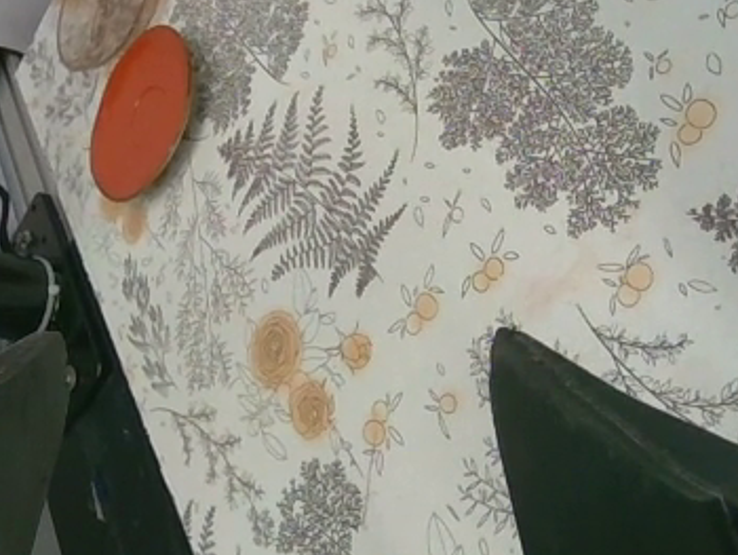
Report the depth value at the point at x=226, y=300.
I'd estimate 46.1 cm.
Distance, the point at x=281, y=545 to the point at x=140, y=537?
Around 12.3 cm.
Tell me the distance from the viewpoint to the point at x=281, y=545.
Estimated at 39.9 cm.
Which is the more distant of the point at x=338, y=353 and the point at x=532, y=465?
Looks like the point at x=338, y=353.
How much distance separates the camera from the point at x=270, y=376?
The camera is 42.4 cm from the point at x=270, y=376.
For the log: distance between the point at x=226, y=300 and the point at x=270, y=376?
Estimated: 6.0 cm.
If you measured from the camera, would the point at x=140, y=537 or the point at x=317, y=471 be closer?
That's the point at x=317, y=471.
